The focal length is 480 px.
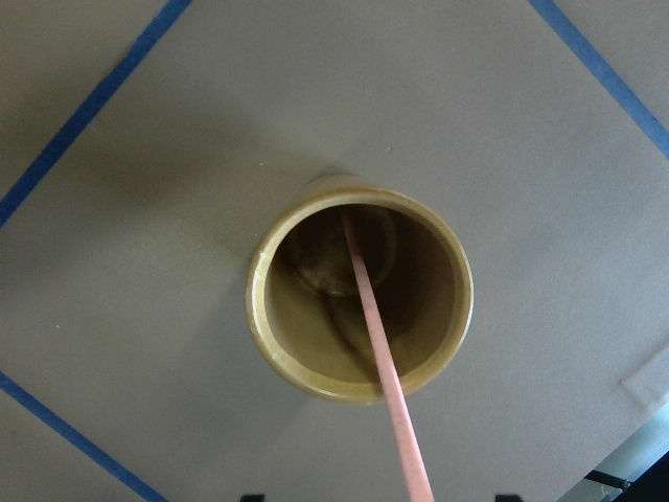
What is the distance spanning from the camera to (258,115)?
28.6cm

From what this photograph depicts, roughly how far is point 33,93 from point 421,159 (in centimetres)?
23.1

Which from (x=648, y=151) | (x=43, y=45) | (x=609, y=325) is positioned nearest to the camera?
(x=43, y=45)

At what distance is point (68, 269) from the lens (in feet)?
0.981

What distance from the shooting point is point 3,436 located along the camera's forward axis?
318 mm

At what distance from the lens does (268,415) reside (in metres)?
0.321

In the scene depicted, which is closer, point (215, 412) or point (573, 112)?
point (573, 112)

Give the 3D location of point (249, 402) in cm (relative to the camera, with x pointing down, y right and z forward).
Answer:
(10.1, -5.7, 31.9)

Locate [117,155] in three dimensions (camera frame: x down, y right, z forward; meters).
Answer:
(-0.056, -0.130, 0.288)

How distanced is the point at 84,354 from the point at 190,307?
0.248ft

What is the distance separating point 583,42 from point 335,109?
5.93 inches

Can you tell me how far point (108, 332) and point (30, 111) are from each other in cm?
14.0

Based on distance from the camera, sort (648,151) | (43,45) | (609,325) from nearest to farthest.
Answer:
1. (43,45)
2. (648,151)
3. (609,325)

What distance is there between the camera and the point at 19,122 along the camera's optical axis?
11.12 inches

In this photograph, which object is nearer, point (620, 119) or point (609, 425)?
point (620, 119)

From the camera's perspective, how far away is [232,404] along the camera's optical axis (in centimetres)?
31.9

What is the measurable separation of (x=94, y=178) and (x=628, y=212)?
329 millimetres

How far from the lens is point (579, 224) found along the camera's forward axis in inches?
11.93

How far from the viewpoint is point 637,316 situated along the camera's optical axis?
1.036ft

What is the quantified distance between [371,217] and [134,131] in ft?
0.490

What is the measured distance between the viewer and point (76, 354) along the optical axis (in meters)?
0.309

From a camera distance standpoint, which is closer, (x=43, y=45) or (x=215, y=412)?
(x=43, y=45)

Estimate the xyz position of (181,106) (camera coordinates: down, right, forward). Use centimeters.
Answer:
(-8.4, -9.1, 28.4)
